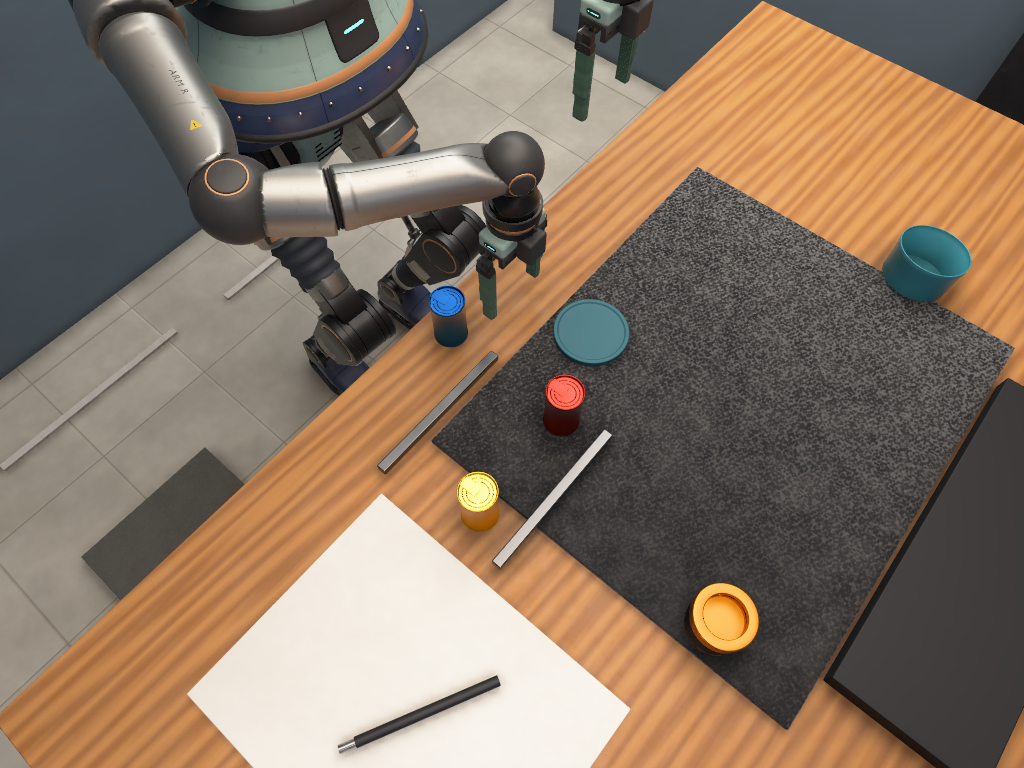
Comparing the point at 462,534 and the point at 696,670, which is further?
the point at 462,534

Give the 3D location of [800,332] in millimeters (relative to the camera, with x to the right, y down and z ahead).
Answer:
(400, -71, 998)

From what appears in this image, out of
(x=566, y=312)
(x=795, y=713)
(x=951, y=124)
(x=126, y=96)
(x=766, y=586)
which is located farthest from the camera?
(x=126, y=96)

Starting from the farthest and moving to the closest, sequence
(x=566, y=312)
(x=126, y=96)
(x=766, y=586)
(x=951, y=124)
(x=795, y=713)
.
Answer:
1. (x=126, y=96)
2. (x=951, y=124)
3. (x=566, y=312)
4. (x=766, y=586)
5. (x=795, y=713)

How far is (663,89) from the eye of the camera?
2.30m

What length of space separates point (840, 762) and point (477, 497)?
47.4 cm

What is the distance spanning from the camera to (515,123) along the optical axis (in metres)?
2.23

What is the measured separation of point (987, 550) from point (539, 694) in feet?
1.79

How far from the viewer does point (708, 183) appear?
112.6 cm

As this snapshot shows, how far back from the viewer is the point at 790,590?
83.3cm

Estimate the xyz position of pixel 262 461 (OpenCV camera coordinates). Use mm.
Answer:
(-591, 184, 1703)

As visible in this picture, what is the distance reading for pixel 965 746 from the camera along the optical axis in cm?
74.1

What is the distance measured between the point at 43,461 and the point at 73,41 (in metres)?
0.94

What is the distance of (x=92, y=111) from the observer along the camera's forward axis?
1.59 metres

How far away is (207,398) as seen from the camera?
1.78 metres

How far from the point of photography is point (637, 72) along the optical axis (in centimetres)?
232.0

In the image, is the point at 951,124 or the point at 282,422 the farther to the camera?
the point at 282,422

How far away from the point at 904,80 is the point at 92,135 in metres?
1.67

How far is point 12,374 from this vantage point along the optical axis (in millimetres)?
1809

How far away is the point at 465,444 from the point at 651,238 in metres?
0.43

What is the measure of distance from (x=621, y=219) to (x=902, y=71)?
0.62 meters

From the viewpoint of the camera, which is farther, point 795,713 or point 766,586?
point 766,586

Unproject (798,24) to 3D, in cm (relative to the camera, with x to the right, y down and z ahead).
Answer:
(52.5, -65.9, 131.8)
